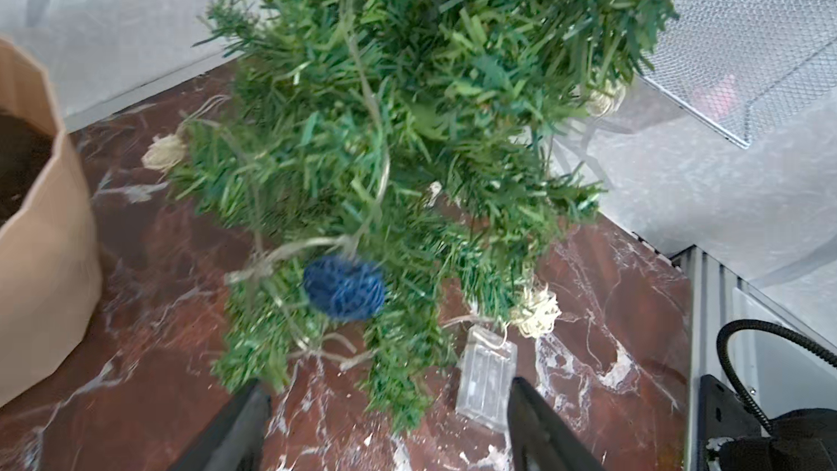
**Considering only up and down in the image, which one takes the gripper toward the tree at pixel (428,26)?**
up

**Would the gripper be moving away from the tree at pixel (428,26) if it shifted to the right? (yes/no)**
no

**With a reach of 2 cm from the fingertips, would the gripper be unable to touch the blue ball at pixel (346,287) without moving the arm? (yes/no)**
yes

